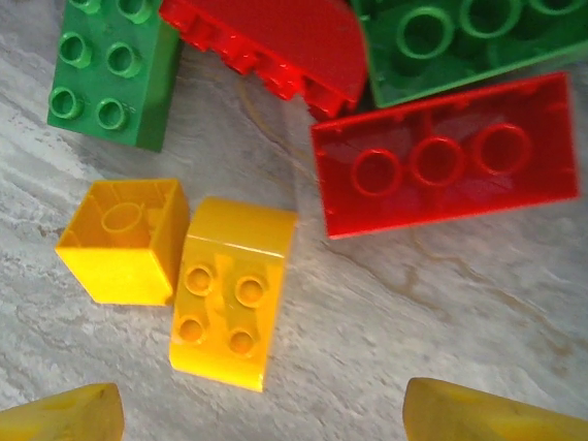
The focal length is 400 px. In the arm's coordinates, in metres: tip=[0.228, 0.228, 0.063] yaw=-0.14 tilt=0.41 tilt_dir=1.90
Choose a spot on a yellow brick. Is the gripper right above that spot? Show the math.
Yellow brick: pixel (235, 252)
Where the gripper would land: (290, 338)
Offset right in the picture ≈ -0.014 m
Offset up in the picture ≈ 0.032 m
Picture right, in the arm's axes = (cos(yaw), sin(yaw)) = (cos(-0.14), sin(-0.14)) = (0.990, -0.140)
Picture up, in the arm's axes = (-sin(yaw), cos(yaw)) = (0.140, 0.990)
Move = offset right × picture right + offset up × picture up = -0.014 × (0.990, -0.140) + 0.032 × (0.140, 0.990) = (-0.009, 0.034) m
Target = tip + move = (0.228, 0.228) + (-0.009, 0.034) = (0.219, 0.262) m
Distance to move = √((-0.009)² + 0.034²) = 0.035 m
Lined up (within 0.02 m)? 0.035 ≥ 0.02, so no
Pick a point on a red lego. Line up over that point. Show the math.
Red lego: pixel (486, 150)
Where the gripper would land: (290, 338)
Offset right in the picture ≈ 0.055 m
Offset up in the picture ≈ 0.059 m
Picture right, in the arm's axes = (cos(yaw), sin(yaw)) = (cos(-0.14), sin(-0.14)) = (0.990, -0.140)
Picture up, in the arm's axes = (-sin(yaw), cos(yaw)) = (0.140, 0.990)
Move = offset right × picture right + offset up × picture up = 0.055 × (0.990, -0.140) + 0.059 × (0.140, 0.990) = (0.063, 0.051) m
Target = tip + move = (0.228, 0.228) + (0.063, 0.051) = (0.291, 0.279) m
Distance to move = √(0.063² + 0.051²) = 0.081 m
Lined up already (within 0.02 m)? 0.081 ≥ 0.02, so no
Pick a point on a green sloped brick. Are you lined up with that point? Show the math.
Green sloped brick: pixel (119, 52)
Where the gripper would land: (290, 338)
Offset right in the picture ≈ -0.047 m
Offset up in the picture ≈ 0.092 m
Picture right, in the arm's axes = (cos(yaw), sin(yaw)) = (cos(-0.14), sin(-0.14)) = (0.990, -0.140)
Picture up, in the arm's axes = (-sin(yaw), cos(yaw)) = (0.140, 0.990)
Move = offset right × picture right + offset up × picture up = -0.047 × (0.990, -0.140) + 0.092 × (0.140, 0.990) = (-0.034, 0.098) m
Target = tip + move = (0.228, 0.228) + (-0.034, 0.098) = (0.194, 0.326) m
Distance to move = √((-0.034)² + 0.098²) = 0.104 m
Lined up (within 0.02 m)? 0.104 ≥ 0.02, so no
